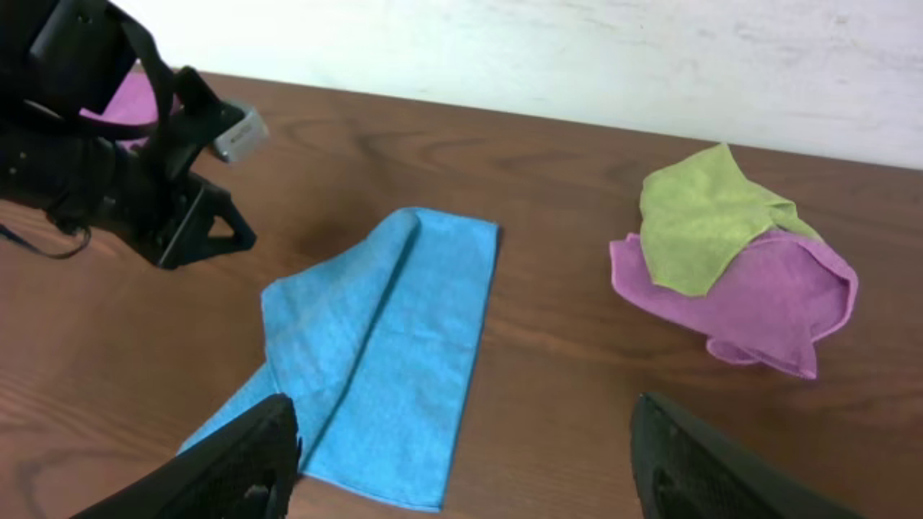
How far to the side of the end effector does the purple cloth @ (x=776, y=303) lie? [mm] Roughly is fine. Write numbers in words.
right by two hundred eighty millimetres
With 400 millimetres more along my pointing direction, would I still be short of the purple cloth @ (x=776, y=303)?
no
